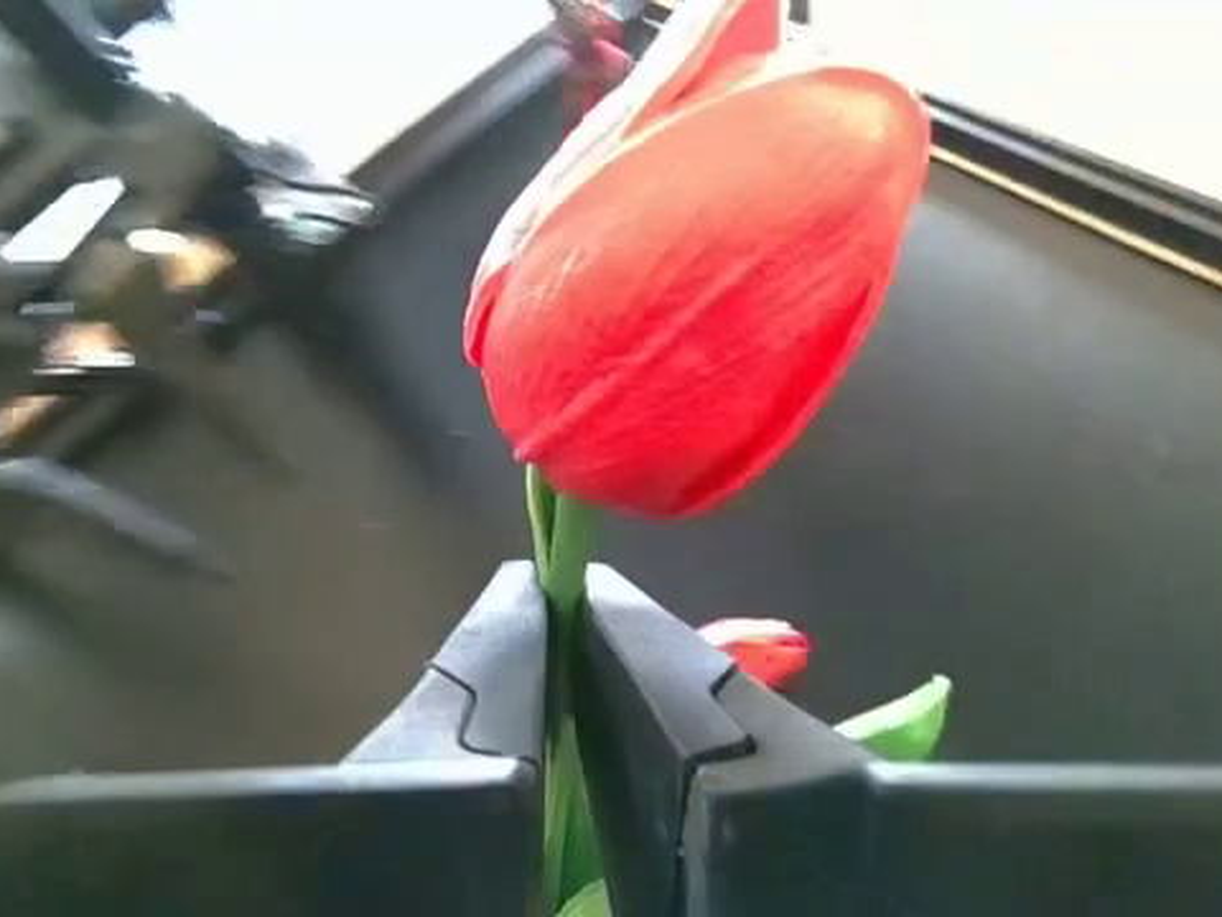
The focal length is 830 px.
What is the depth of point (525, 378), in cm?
8.3
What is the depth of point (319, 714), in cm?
45.5
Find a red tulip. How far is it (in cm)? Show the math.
Pixel: (681, 278)
Edge pixels: (547, 478), (830, 66)
Size in the image = √((830 − 547)² + (478 − 66)²) = 500 px
Physical size ≈ 4.6 cm
Depth = focal length × physical size ÷ size in the image = 830 × 4.6 ÷ 500 = 7.6 cm
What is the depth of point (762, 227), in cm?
7.3
